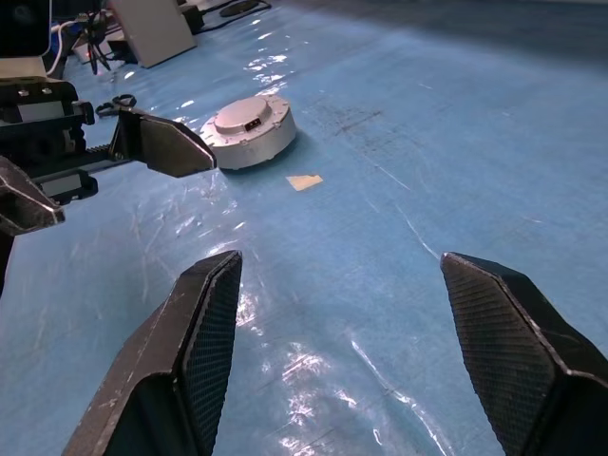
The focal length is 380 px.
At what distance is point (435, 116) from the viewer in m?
0.341

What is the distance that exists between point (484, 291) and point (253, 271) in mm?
191

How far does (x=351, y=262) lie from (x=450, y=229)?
0.217ft

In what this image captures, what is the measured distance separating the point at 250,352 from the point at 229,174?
20.1cm

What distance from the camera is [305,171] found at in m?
0.331

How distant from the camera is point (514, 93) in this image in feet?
1.092

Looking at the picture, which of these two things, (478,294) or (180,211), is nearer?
(478,294)

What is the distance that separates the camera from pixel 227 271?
0.088 meters

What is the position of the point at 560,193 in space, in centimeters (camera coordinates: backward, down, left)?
(-23.7, -2.4, -16.3)

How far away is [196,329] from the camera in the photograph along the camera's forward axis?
0.068 m

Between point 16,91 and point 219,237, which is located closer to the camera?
point 16,91

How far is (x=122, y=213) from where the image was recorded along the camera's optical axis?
364 mm

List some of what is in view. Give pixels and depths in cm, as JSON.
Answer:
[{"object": "closed motor housing", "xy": [249, 130], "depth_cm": 34.7}]

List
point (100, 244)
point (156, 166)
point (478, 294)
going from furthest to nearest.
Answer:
point (100, 244)
point (156, 166)
point (478, 294)

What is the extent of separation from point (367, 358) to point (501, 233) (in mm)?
113

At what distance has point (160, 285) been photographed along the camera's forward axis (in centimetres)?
27.3

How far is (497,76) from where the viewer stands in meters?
0.362

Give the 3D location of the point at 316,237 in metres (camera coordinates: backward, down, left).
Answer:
(-0.266, 0.005, -0.010)
